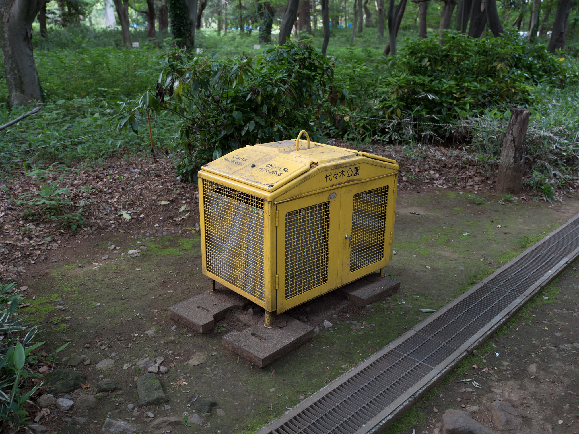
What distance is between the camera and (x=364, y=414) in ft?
8.94

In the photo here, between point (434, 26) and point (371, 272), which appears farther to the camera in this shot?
point (434, 26)

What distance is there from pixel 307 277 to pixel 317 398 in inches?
38.5

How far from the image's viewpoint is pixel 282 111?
569cm

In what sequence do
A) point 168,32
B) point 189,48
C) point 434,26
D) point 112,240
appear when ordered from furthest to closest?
1. point 434,26
2. point 168,32
3. point 189,48
4. point 112,240

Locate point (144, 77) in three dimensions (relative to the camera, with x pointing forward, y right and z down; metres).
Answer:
(11.77, -3.87, -3.75)

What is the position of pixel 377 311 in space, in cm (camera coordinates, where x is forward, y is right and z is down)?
(391, 79, 85)

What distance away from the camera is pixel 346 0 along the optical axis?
46783 mm

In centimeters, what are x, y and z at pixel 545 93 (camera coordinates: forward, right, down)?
(1053, 628, -304)

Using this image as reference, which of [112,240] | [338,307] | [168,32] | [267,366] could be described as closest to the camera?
[267,366]

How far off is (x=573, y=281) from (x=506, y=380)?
2035 millimetres

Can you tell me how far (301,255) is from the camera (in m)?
3.43

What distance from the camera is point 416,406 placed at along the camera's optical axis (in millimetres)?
2841

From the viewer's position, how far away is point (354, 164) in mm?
3543

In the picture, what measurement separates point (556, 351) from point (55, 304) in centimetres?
422

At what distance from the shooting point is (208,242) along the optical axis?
3.82 m

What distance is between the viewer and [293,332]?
11.0 ft

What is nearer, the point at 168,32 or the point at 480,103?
the point at 480,103

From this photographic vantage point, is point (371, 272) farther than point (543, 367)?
Yes

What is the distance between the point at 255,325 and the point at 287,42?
3.94 metres

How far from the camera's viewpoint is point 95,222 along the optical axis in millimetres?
5505

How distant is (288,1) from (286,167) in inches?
357

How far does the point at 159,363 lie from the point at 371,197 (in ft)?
7.16
